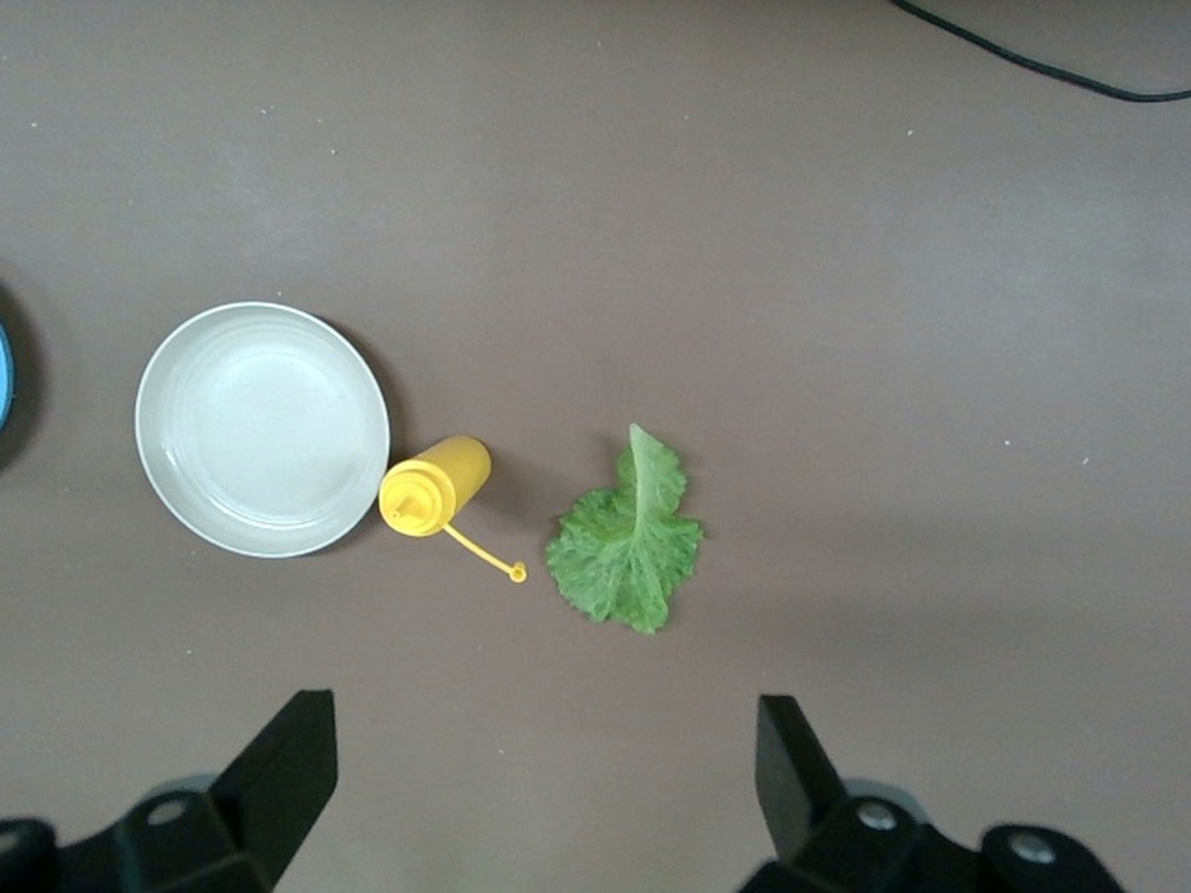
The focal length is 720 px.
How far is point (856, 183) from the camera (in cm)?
53.5
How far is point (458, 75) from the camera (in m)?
0.53
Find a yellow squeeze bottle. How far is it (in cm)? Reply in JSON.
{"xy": [432, 484], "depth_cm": 42.7}
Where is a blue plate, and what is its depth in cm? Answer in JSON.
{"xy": [6, 352], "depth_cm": 55.3}
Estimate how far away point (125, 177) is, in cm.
54.9
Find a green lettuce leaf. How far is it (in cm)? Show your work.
Pixel: (622, 549)
Edges: (584, 611), (682, 471)
Size in pixels = √((682 − 584)² + (611 − 471)²) = 171 px
Actual size ≈ 14.0 cm
Distance from the camera = focal length × actual size ÷ size in pixels = 720 × 14.0 ÷ 171 = 58.9 cm
